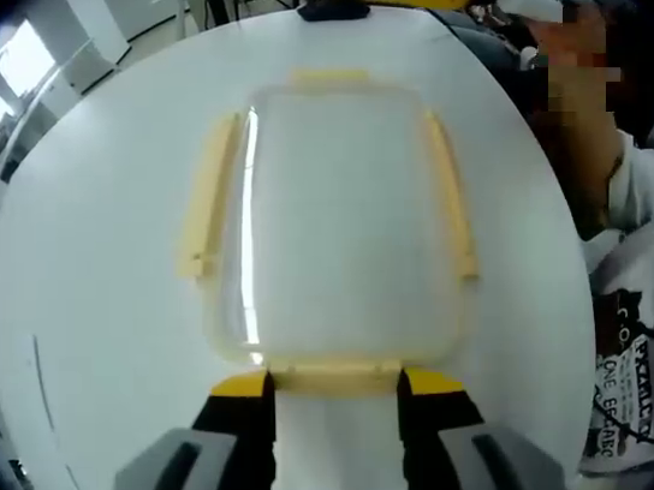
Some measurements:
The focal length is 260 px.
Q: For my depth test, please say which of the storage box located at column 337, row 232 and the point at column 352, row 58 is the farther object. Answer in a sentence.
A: That's the point at column 352, row 58.
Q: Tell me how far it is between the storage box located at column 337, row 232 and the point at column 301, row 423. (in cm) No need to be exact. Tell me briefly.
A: Looks like 11 centimetres.
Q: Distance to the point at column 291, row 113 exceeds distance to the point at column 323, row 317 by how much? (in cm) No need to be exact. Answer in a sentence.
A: The point at column 291, row 113 is farther by 4 centimetres.
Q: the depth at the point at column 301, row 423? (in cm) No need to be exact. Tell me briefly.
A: 11 centimetres, roughly.
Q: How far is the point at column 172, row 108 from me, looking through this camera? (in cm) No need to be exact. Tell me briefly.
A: Close to 19 centimetres.
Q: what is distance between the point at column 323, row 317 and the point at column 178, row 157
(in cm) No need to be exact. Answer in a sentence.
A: The distance is about 16 centimetres.
